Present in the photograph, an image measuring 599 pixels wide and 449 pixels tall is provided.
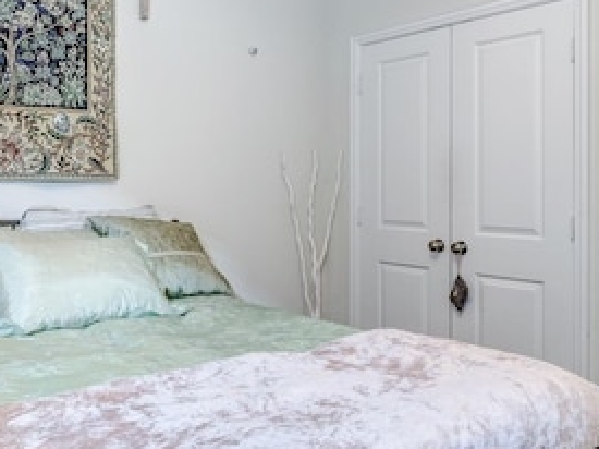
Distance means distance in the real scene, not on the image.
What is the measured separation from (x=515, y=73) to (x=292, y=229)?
4.88 feet

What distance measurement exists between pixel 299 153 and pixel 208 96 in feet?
2.34

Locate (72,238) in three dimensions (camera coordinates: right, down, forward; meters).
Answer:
(-0.81, 0.05, 2.28)

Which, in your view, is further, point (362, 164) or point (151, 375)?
point (362, 164)

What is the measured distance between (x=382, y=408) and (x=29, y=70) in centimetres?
217

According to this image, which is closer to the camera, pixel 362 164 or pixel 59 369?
pixel 59 369

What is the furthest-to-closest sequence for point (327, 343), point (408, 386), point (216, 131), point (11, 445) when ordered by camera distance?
point (216, 131), point (327, 343), point (408, 386), point (11, 445)

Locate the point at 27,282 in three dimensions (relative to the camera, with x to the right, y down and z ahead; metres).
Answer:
(-0.87, 0.18, 2.04)

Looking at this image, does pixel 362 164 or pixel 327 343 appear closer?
pixel 327 343

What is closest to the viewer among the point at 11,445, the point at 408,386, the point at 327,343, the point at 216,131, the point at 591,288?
the point at 11,445

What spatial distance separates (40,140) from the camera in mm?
2754

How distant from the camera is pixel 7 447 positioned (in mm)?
1052

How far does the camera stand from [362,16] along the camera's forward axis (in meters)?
3.71

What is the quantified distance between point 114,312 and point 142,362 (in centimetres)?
52

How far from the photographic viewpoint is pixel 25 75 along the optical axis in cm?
268

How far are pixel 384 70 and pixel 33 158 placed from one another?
6.32 feet

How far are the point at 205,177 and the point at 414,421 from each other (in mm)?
2361

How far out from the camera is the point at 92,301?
2.09m

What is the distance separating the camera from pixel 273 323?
2.23 metres

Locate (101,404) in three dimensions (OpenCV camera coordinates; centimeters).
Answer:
(-39, 34, 127)

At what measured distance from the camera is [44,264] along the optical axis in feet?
6.89

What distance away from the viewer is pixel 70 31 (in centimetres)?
282

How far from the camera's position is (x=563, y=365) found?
2906mm
